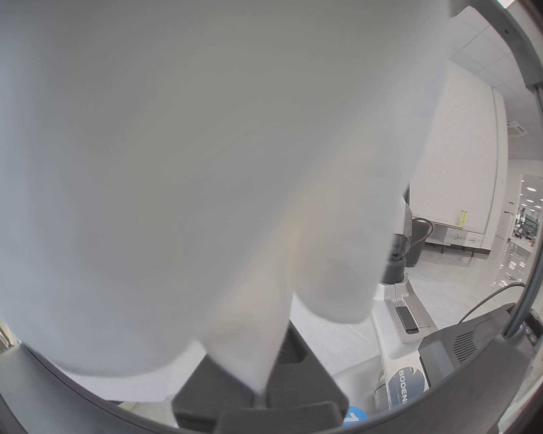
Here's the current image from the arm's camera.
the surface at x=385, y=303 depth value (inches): 13.8
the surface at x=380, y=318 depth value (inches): 12.7
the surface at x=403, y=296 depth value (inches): 14.0
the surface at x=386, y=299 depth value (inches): 14.2
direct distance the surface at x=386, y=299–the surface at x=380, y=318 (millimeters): 57
